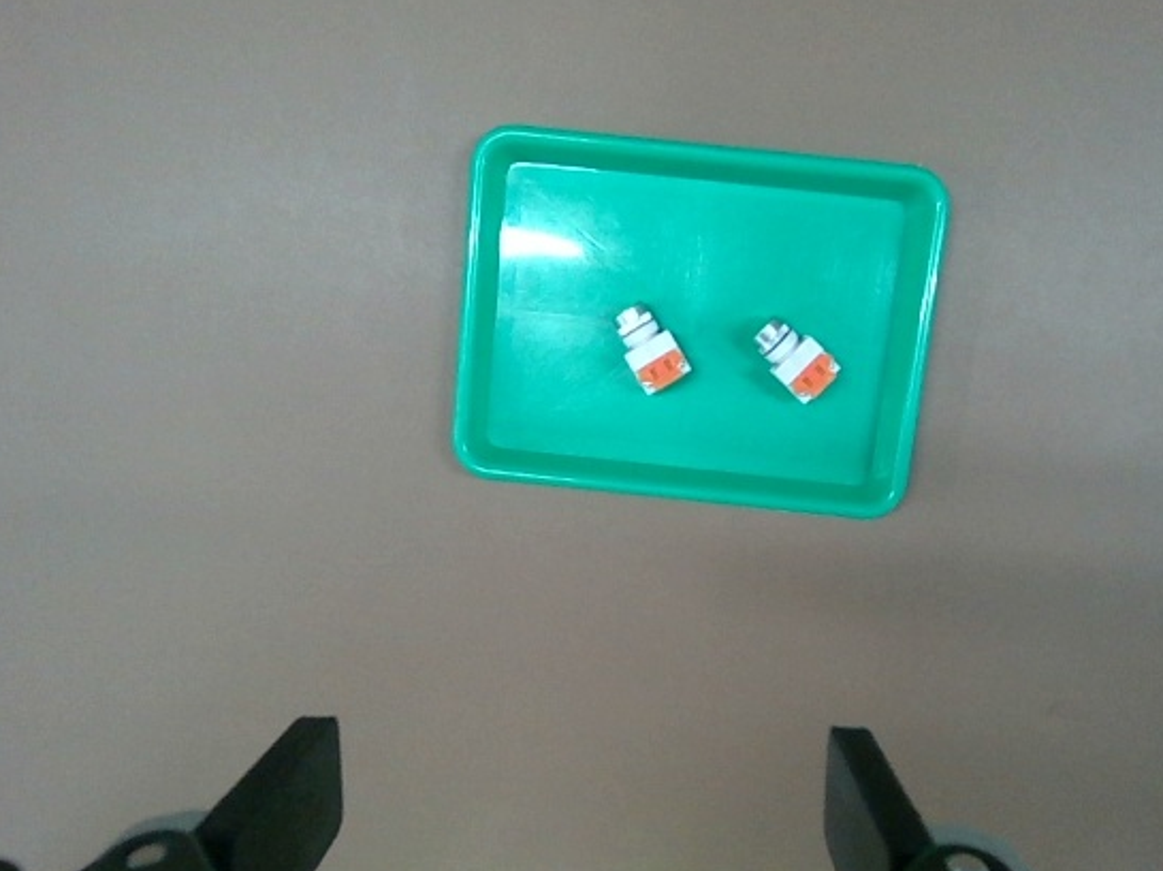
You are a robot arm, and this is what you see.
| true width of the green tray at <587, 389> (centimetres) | 33.8 |
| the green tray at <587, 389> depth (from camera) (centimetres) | 63.1 |
